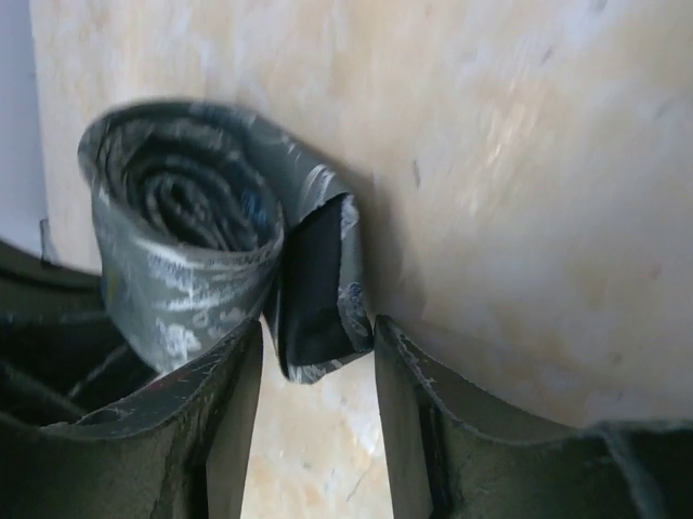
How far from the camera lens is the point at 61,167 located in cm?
50.7

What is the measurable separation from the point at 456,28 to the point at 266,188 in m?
0.08

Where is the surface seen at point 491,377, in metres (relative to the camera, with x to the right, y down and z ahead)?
(0.038, 0.032, 0.126)

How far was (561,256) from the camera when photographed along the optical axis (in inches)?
4.19

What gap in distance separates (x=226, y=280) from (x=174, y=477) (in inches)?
3.38

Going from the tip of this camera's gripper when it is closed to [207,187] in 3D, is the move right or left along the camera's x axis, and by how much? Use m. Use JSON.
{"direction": "left", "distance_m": 0.045}

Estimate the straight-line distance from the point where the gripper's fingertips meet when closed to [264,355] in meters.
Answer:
0.08

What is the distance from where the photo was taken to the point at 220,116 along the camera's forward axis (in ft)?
0.60

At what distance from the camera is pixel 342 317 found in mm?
138

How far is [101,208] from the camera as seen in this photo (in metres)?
0.15

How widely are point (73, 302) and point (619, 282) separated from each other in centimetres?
19.4

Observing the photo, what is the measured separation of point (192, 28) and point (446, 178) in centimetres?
16.6

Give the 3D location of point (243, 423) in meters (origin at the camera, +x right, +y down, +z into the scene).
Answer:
(-0.026, 0.040, 0.114)

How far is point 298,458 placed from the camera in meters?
0.21

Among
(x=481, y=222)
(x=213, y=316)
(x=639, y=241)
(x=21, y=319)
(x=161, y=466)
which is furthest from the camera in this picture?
(x=21, y=319)

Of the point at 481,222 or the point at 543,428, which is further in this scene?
the point at 481,222

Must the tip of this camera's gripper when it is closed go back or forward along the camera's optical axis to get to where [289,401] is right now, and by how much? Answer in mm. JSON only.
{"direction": "forward", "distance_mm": 59}

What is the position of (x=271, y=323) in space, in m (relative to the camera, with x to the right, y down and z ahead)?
(-0.028, 0.024, 0.175)

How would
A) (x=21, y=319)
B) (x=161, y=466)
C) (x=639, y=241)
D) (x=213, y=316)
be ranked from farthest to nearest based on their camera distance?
(x=21, y=319) > (x=213, y=316) > (x=639, y=241) > (x=161, y=466)

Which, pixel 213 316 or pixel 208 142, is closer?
pixel 213 316

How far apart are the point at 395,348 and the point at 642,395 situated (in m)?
0.05

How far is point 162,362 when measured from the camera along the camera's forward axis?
0.17m

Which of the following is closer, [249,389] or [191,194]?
[249,389]

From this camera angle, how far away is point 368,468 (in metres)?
0.17

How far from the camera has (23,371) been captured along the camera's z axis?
0.18m

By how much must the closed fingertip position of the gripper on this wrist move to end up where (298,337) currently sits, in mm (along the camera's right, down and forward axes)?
(-7, 5, 6)

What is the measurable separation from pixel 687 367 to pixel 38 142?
0.74 metres
